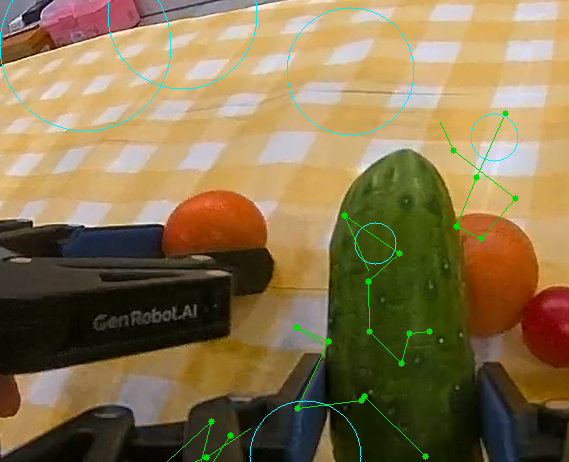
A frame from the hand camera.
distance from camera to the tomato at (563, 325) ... 19.5 cm
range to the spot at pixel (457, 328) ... 13.2 cm
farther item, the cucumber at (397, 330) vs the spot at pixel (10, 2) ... The spot at pixel (10, 2)
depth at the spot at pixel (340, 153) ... 34.2 cm
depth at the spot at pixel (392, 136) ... 33.9 cm
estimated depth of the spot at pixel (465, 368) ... 12.9 cm
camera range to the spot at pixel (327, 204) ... 31.4 cm
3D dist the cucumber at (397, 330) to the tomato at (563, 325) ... 9.7 cm
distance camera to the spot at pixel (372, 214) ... 14.4 cm
